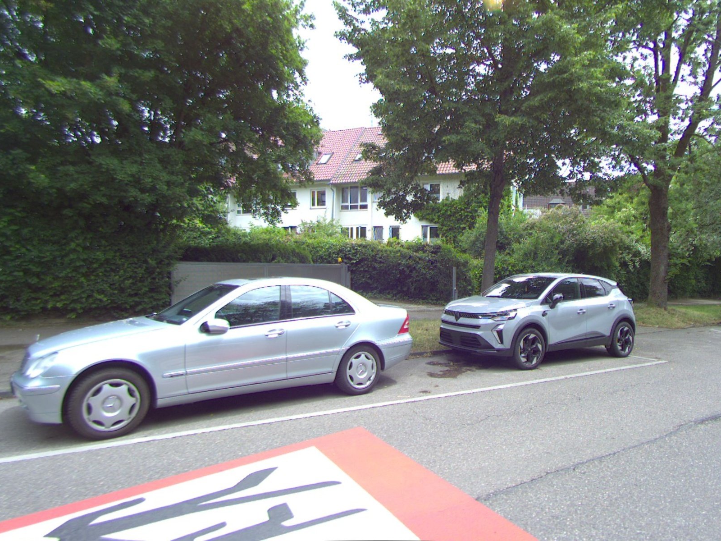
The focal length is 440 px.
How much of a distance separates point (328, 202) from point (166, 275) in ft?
73.6

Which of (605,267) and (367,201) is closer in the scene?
(605,267)

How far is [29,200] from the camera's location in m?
9.31

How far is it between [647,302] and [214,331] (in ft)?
49.7

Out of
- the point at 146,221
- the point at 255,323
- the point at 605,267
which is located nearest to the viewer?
the point at 255,323

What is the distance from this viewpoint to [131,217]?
9664 millimetres

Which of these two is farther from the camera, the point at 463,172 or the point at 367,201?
the point at 367,201

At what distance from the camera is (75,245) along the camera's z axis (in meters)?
9.55

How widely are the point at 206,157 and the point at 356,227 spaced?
68.7 feet

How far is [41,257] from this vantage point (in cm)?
943

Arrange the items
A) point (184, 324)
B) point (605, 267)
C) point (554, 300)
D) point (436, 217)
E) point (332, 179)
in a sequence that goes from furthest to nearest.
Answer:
point (332, 179)
point (436, 217)
point (605, 267)
point (554, 300)
point (184, 324)

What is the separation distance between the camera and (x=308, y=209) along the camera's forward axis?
33.3 meters

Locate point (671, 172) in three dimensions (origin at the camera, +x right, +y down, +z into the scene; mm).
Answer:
(9407, -2841, 12960)

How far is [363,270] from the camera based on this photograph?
55.3ft

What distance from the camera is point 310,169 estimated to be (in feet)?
35.4

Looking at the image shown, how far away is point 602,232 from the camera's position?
18.2 m

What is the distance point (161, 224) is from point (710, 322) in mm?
16441

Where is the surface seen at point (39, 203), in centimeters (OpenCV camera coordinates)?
(-651, -131, 939)

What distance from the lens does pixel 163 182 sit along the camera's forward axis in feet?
30.7

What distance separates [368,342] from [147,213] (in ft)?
23.2

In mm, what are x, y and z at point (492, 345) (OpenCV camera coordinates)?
(2148, 1168, 7064)

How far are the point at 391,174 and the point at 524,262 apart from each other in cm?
1018

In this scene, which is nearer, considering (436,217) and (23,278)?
(23,278)
